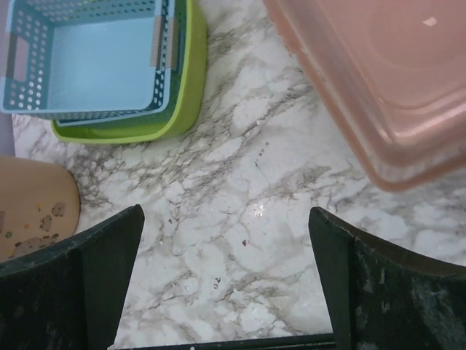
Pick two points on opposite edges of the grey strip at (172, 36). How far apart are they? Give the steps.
Physical size ~ 7.7 cm
Edges: (171, 68), (174, 18)
Size in the image = sqrt((174 - 171)**2 + (68 - 18)**2) = 50 px
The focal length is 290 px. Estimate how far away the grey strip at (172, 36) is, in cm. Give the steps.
Depth = focal length * physical size / size in the image = 290 * 7.7 / 50 = 44.7 cm
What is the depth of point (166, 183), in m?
0.526
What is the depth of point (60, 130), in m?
0.570
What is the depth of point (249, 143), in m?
0.449
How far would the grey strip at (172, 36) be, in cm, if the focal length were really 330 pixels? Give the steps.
Depth = focal length * physical size / size in the image = 330 * 7.7 / 50 = 50.8 cm
